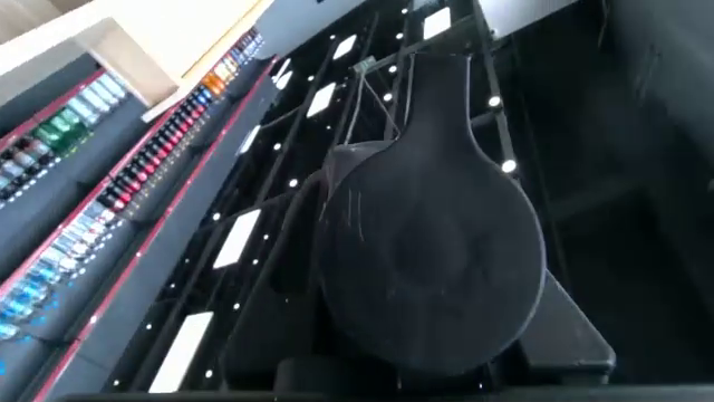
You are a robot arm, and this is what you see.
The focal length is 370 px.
Taking depth into account, what's the distance between point [112, 41] and point [155, 69]? Answer: 0.092 metres
what is distance of point [155, 69] to the camera Answer: 0.775 metres
Point [69, 31] and point [112, 41]: which is further from the camera? Answer: Point [112, 41]
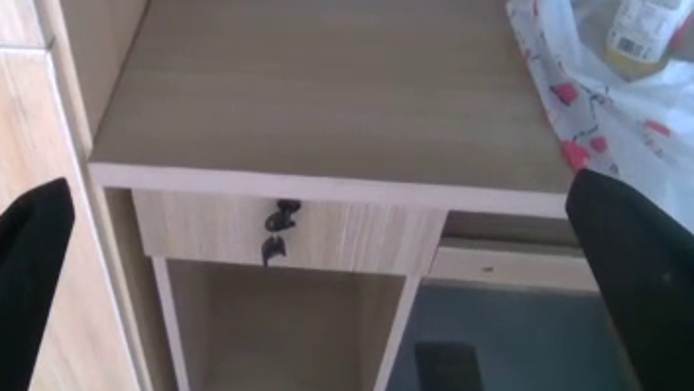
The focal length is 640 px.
Taking depth into account, what's the distance between point [683, 83] and point [274, 57]? Answer: 0.351 metres
what is distance of point [276, 346] to the camera Answer: 1.050 metres
Point [274, 57] and point [20, 22]: which is further from the camera? Answer: Point [274, 57]
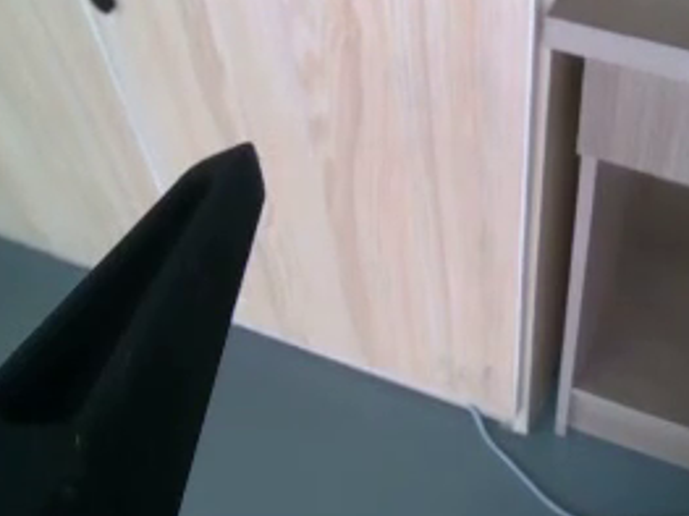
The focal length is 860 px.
Taking depth into account, what's the distance between point [415, 451] and point [436, 79]? Answer: 0.594 metres
what is distance of point [527, 268] to the camera Answer: 0.822 metres
Point [687, 132] and point [1, 462]: which is further from the camera? Answer: Point [687, 132]
